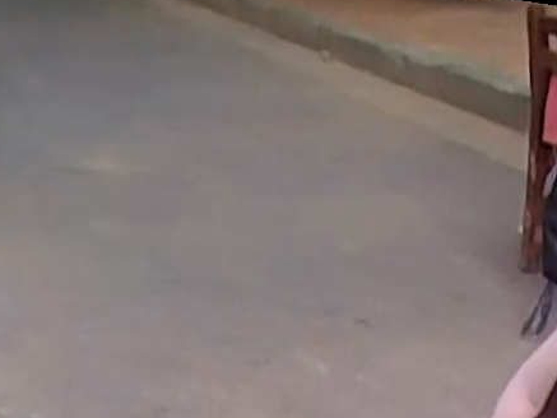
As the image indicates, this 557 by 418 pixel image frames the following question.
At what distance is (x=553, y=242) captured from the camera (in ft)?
6.21

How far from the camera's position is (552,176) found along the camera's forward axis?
74.25 inches

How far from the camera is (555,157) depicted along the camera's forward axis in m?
1.88

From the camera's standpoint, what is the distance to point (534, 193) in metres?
1.95

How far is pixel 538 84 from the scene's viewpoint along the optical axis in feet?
5.88

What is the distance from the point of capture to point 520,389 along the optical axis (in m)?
0.26
